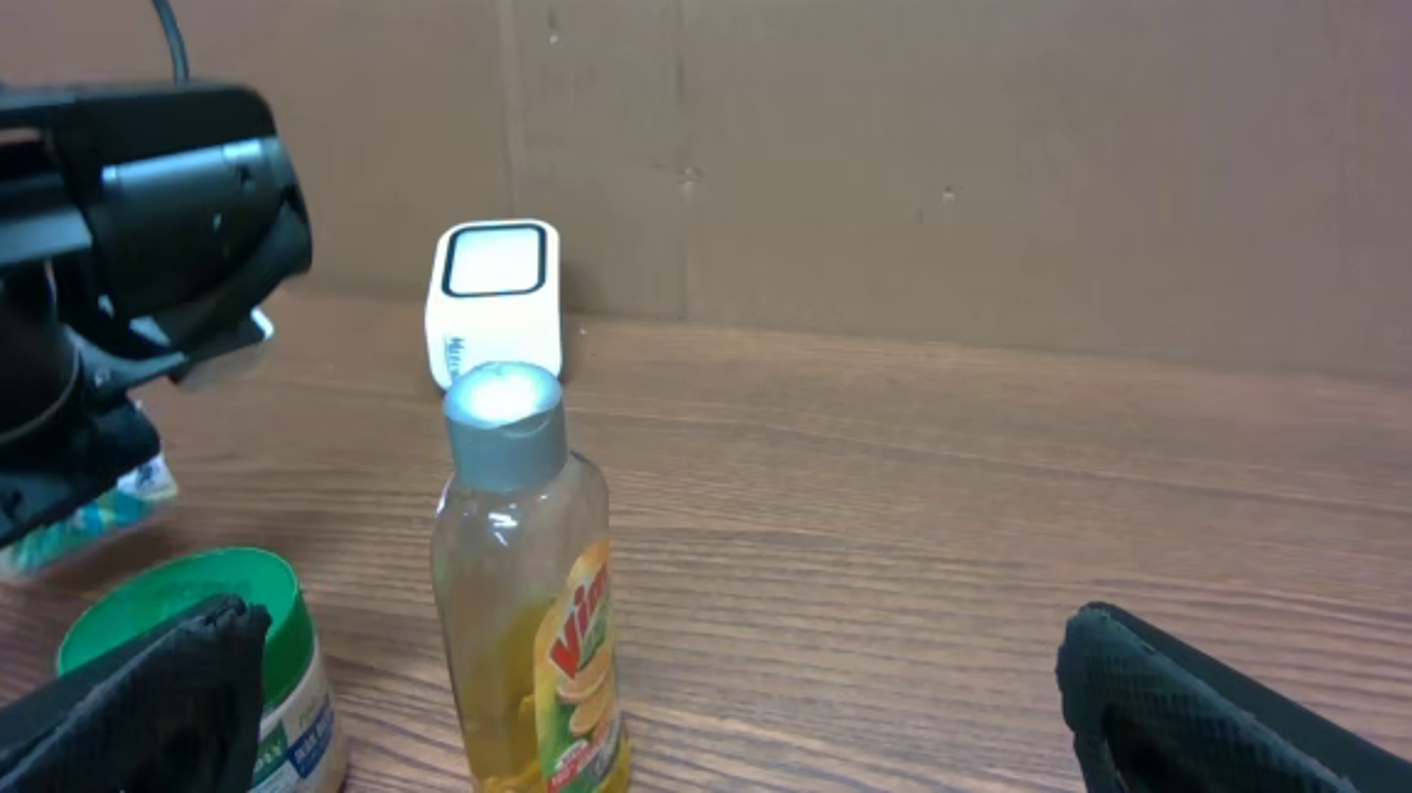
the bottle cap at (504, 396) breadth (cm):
3
